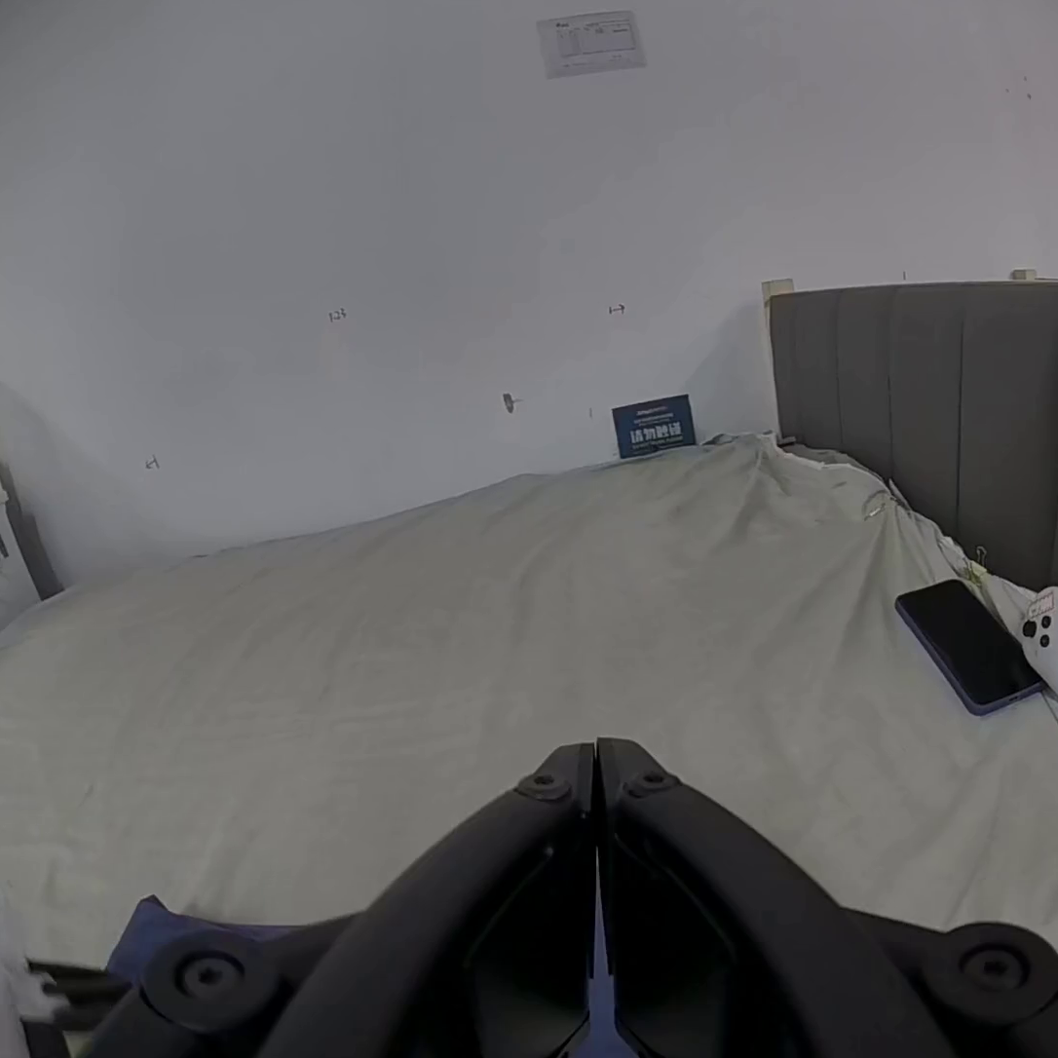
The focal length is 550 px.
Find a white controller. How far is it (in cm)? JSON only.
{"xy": [1050, 623], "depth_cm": 33.7}
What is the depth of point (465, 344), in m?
1.141
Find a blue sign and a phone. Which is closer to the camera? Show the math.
Blue sign: at (648, 425), depth: about 123.6 cm
Phone: at (979, 659), depth: about 39.1 cm
Depths: 39.1 < 123.6
Closer: phone
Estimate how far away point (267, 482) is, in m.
1.183
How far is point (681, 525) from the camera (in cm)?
77.4
